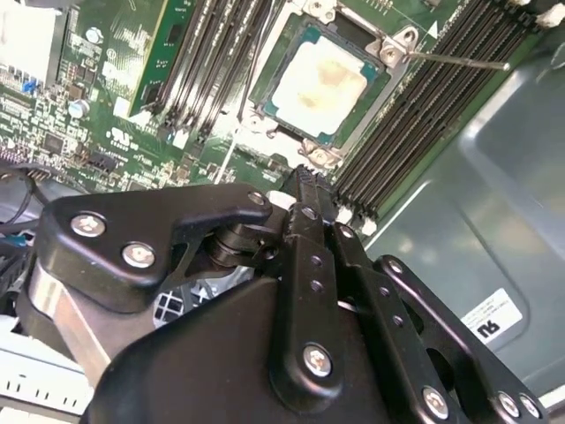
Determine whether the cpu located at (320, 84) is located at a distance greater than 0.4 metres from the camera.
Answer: No.
